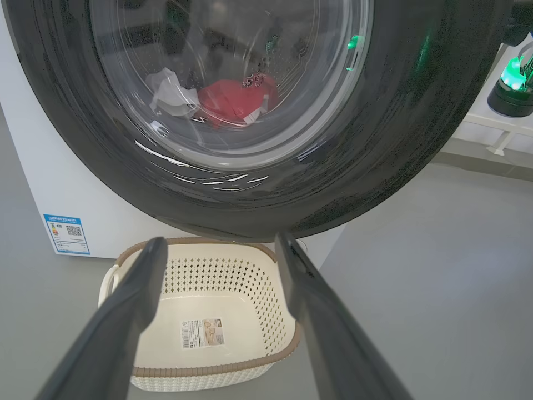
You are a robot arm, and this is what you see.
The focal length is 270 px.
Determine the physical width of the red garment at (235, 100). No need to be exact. About 7 centimeters.
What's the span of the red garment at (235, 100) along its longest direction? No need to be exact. About 12 centimeters.
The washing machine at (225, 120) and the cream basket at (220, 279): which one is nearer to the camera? The washing machine.
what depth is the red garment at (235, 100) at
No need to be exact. About 43 centimeters.
